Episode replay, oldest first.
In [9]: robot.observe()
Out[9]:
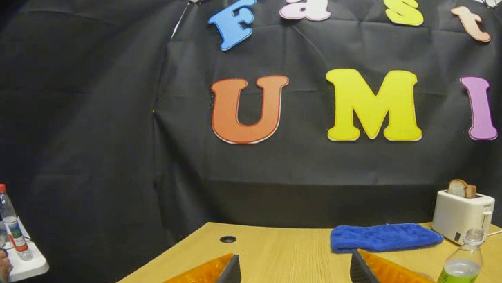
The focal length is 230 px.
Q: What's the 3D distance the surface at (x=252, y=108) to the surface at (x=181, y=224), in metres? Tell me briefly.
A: 0.600 m
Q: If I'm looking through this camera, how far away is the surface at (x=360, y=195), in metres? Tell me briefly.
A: 0.628 m from the camera.
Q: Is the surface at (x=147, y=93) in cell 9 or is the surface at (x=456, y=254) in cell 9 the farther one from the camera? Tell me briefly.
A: The surface at (x=147, y=93) in cell 9, I'd say.
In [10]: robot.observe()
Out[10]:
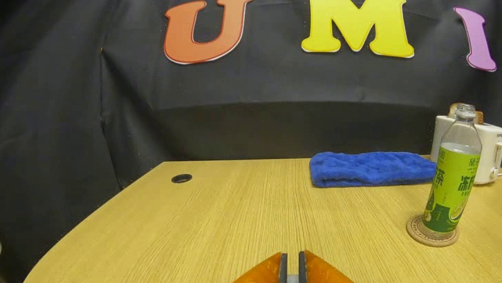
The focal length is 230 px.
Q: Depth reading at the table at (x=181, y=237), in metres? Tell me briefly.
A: Its depth is about 0.284 m.
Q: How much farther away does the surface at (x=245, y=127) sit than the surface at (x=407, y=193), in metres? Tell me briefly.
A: Approximately 0.285 m.
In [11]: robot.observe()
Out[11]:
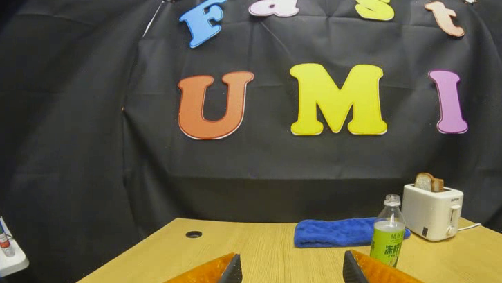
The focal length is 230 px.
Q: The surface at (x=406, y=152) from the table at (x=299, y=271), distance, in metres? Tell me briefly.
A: Roughly 0.552 m in a straight line.
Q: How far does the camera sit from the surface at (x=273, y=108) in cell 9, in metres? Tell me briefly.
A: It's roughly 0.785 m from the lens.
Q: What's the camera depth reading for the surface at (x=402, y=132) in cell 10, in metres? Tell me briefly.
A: Depth: 0.524 m.
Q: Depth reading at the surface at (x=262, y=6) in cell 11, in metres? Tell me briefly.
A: Depth: 0.848 m.
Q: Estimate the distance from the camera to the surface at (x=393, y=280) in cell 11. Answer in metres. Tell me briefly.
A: That's 0.072 m.
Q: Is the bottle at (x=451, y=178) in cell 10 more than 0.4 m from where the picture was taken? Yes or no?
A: No
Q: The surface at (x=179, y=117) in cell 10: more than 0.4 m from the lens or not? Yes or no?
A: Yes
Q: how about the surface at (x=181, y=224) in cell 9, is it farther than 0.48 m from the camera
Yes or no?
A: Yes
